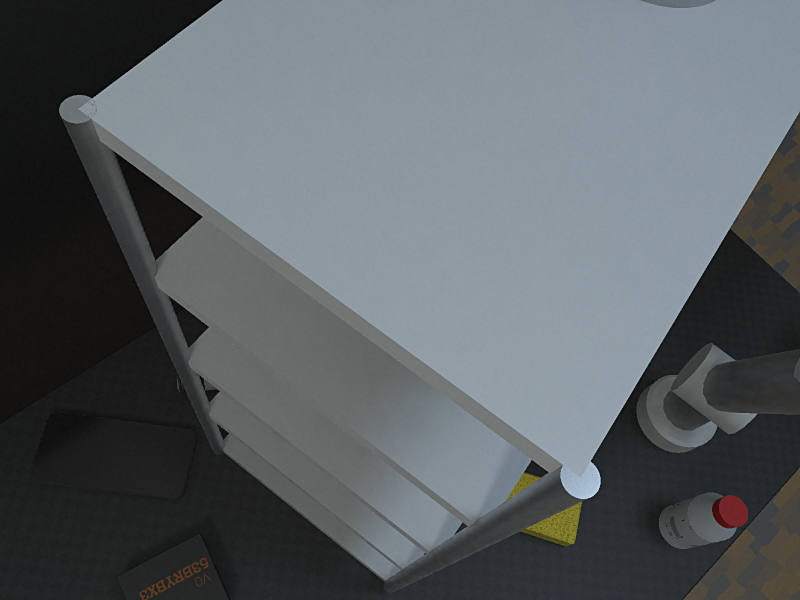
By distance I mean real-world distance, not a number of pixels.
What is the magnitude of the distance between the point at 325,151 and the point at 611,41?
14.9cm

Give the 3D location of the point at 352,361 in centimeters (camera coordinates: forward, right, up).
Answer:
(38.6, -2.6, -3.4)

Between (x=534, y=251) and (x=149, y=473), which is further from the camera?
(x=149, y=473)

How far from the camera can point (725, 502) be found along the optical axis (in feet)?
2.289

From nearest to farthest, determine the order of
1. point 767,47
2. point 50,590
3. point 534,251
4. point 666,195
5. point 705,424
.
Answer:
point 534,251, point 666,195, point 767,47, point 50,590, point 705,424

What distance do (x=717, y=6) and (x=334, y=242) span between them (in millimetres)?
234

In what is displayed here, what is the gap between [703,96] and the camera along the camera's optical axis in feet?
1.051

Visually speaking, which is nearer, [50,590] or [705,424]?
[50,590]

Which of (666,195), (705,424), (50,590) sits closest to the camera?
(666,195)

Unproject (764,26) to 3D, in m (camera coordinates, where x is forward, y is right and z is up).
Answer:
(0.346, 0.178, 0.134)

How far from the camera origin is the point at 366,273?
25.9 cm

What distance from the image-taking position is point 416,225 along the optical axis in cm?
27.1

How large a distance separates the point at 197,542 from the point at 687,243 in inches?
22.84

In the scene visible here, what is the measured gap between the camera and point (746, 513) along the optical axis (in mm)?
696

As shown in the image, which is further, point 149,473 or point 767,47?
point 149,473

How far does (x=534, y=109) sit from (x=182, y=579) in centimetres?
57.9

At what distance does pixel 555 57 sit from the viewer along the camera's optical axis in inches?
12.55

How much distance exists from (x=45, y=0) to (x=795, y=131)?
2.091 metres

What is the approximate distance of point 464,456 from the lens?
0.372m

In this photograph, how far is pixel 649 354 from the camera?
26.0 centimetres

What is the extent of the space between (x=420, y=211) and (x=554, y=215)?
5.4 cm

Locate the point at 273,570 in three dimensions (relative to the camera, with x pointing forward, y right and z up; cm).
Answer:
(72.0, -12.9, -27.5)

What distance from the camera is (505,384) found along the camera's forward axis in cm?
24.8
